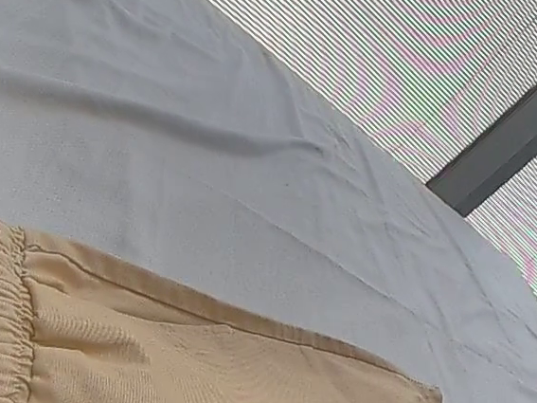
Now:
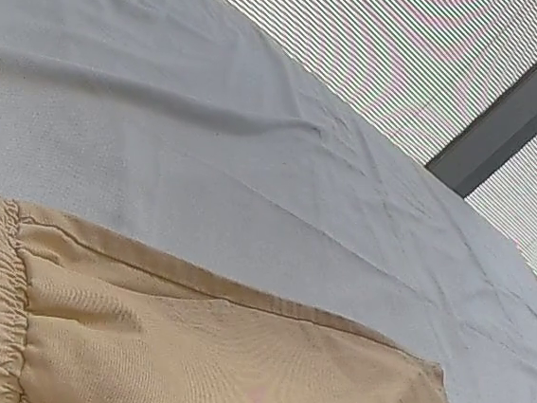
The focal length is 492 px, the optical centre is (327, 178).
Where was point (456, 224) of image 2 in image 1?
[457, 244]
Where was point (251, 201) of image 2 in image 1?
[253, 224]
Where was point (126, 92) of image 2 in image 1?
[131, 114]
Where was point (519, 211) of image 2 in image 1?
[518, 230]
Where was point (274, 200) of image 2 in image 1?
[276, 222]
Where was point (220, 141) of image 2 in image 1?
[223, 163]
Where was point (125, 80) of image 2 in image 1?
[130, 101]
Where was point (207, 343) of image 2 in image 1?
[209, 369]
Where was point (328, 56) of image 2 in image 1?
[331, 74]
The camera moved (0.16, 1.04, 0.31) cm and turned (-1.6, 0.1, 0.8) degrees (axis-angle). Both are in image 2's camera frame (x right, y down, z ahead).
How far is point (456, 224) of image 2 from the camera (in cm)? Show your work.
Same point in image 1: (457, 244)
Lens distortion: small
With the camera's turn undone = (457, 244) rotated by (1.6, -0.1, -0.8) degrees = (456, 228)
Disparity in y = 228 - 224 = 4 px, too small to triangulate
Estimated depth ≈ 112.4 cm
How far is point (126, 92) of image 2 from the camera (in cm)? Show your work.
Same point in image 1: (131, 114)
Lens distortion: too large to triangulate
Estimated depth ≈ 44.0 cm
